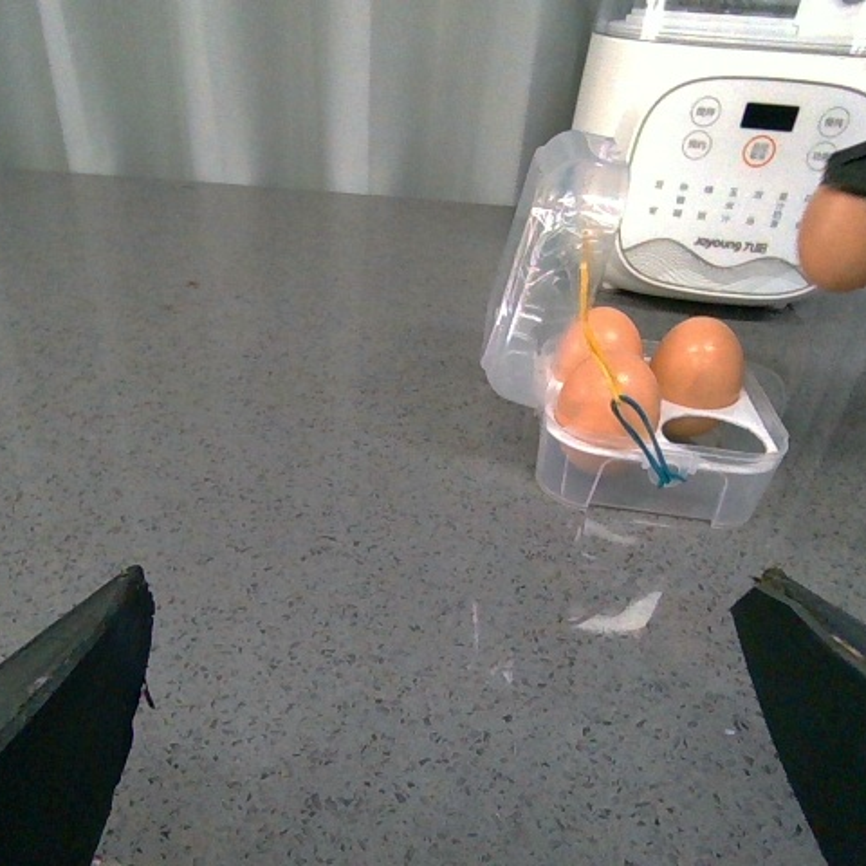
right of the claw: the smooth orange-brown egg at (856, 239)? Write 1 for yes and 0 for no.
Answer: 1
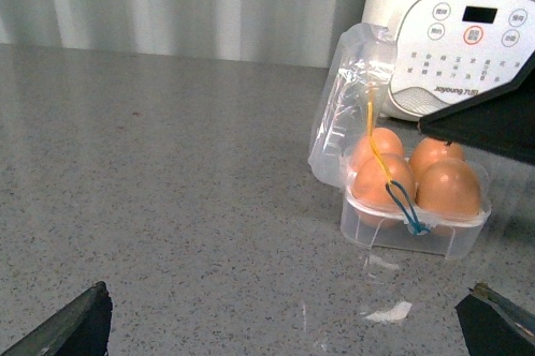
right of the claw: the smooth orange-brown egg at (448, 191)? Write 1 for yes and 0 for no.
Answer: 1
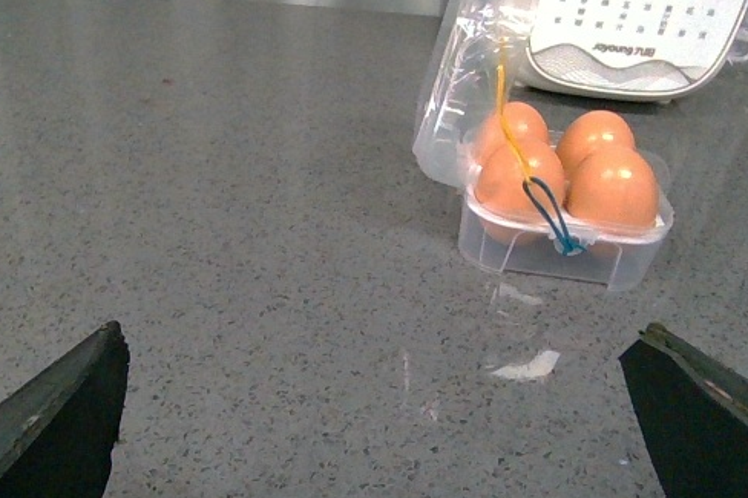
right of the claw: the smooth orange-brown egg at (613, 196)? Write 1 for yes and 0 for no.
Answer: 1
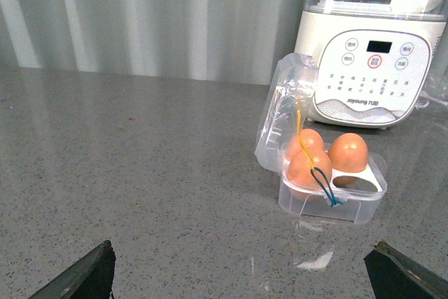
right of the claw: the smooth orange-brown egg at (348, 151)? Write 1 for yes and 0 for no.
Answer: 1
